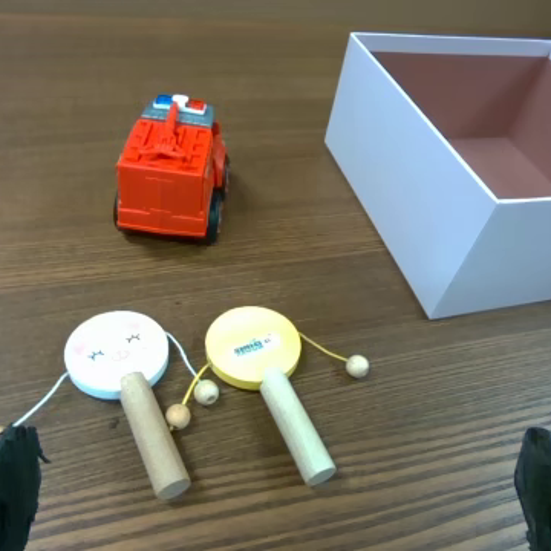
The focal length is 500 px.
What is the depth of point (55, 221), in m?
0.314
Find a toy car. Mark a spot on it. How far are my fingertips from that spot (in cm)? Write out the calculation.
Where the fingertips would meet: at (275, 452), depth: about 9.5 cm
Toy car: at (173, 166), depth: about 26.0 cm
Ahead = object depth - fingertip depth = 26.0 - 9.5 = 16.5 cm
Right of the fingertips: about -5.5 cm
Down from the fingertips: about -9.1 cm
Straight-line distance = sqrt(ahead^2 + right^2 + down^2) = sqrt(16.5^2 + (-5.5)^2 + (-9.1)^2) = 19.6 cm
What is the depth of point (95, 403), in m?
0.237
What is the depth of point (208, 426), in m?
0.237
